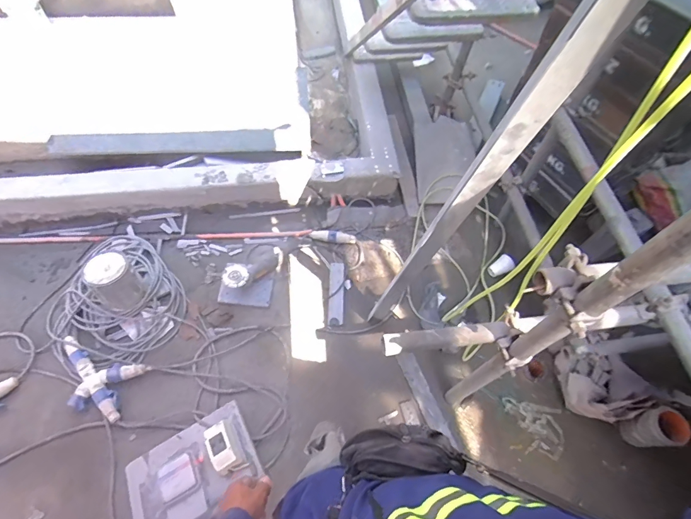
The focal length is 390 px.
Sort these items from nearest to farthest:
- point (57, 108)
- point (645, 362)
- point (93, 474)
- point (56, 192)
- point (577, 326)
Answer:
point (577, 326) < point (93, 474) < point (645, 362) < point (56, 192) < point (57, 108)

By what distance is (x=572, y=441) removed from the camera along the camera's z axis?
142.4 cm

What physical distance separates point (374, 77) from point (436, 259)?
1.06 metres

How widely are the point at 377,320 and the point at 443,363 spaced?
30.6 centimetres

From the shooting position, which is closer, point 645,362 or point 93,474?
point 93,474

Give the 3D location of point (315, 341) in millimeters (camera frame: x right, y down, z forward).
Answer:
(-116, 319, 1513)

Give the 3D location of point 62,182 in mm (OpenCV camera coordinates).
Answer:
(-1192, -326, 1645)

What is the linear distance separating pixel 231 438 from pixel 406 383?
2.121ft

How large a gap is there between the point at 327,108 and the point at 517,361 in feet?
5.76

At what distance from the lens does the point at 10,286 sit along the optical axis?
159.9cm

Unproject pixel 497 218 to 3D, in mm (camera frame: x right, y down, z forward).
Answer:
(705, -188, 1806)

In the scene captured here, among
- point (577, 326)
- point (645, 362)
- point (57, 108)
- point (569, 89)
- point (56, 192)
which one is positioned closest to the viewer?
point (569, 89)

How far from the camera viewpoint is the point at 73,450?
1.29m

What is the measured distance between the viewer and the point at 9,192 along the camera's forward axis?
162.0cm

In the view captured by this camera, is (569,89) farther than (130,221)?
No

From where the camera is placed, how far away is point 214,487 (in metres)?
1.19

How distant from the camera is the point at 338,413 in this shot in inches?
55.95

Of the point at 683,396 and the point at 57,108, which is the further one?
the point at 57,108

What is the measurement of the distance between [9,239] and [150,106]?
0.98 m

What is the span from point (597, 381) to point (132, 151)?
2228mm

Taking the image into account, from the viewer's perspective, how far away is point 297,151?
1.90 m

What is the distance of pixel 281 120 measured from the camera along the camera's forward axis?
1.89m

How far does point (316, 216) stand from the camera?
5.862ft
